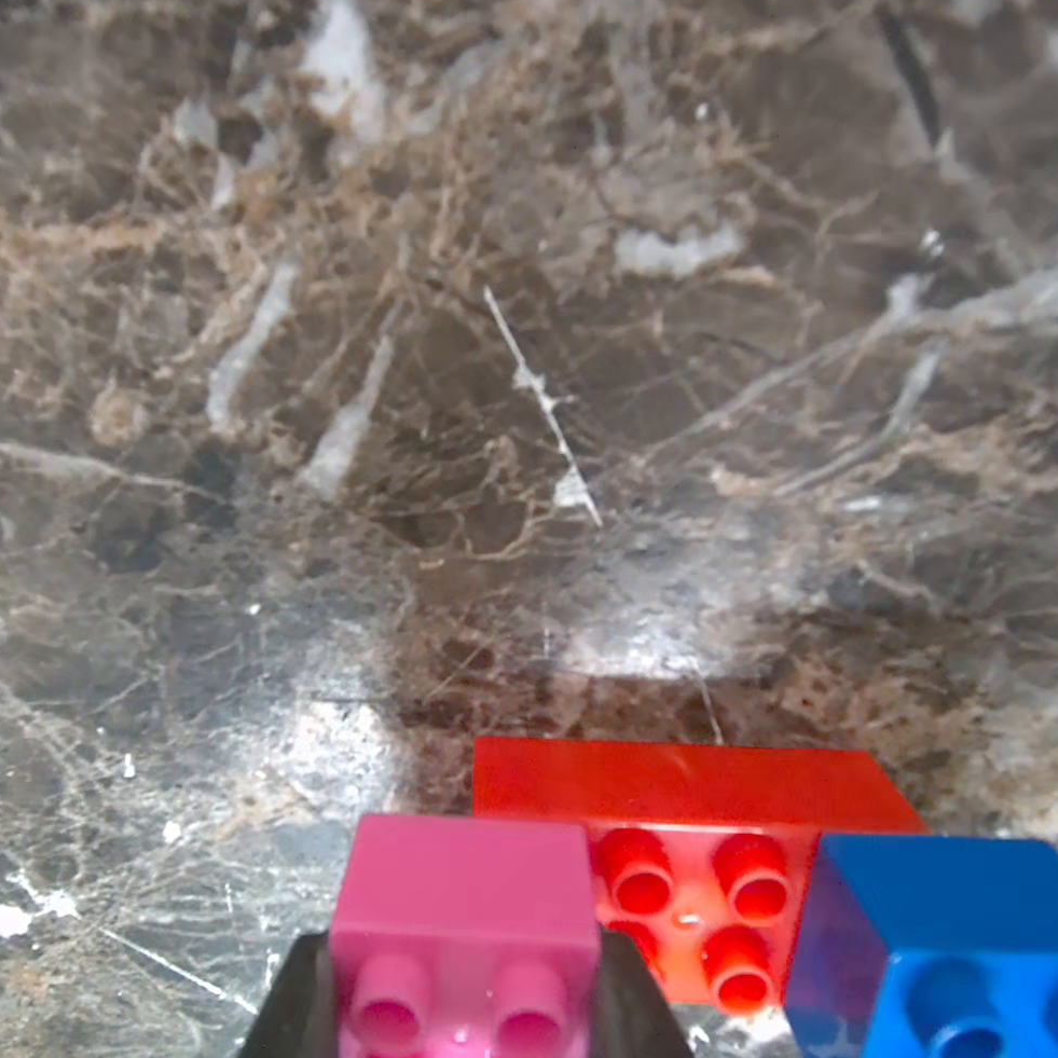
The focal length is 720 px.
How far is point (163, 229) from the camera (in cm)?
9.6
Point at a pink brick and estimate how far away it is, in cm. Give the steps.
Pixel: (463, 928)
Edges: (337, 981), (592, 995)
Size in the image = √((592 - 337)² + (995 - 981)²) = 255 px
Actual size ≈ 3.0 cm
Distance = focal length × actual size / size in the image = 720 × 3.0 / 255 = 8.5 cm
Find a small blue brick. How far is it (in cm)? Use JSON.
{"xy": [974, 990], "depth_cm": 8.0}
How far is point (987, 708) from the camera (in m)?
0.114
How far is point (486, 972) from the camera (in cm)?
8.4
